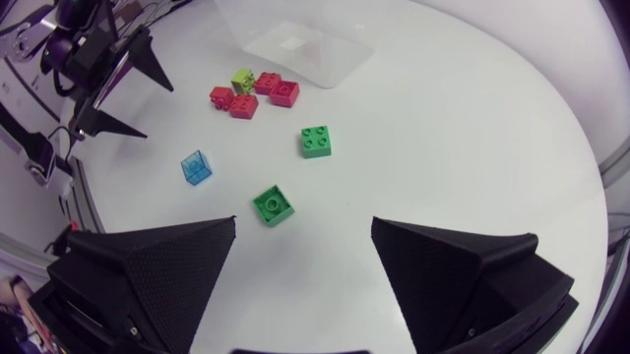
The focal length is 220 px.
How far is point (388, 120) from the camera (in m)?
0.279
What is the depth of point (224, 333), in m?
0.186
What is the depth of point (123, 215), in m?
0.267
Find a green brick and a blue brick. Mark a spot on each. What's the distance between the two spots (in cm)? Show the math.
Green brick: at (274, 207), depth ≈ 23.8 cm
Blue brick: at (195, 166), depth ≈ 26.3 cm
Difference in the image plane ≈ 11.6 cm
Depth difference = 26.3 − 23.8 = 2.5 cm
Total distance = √(difference in the image plane² + depth difference²) = √(11.6² + 2.5²) = 11.9 cm
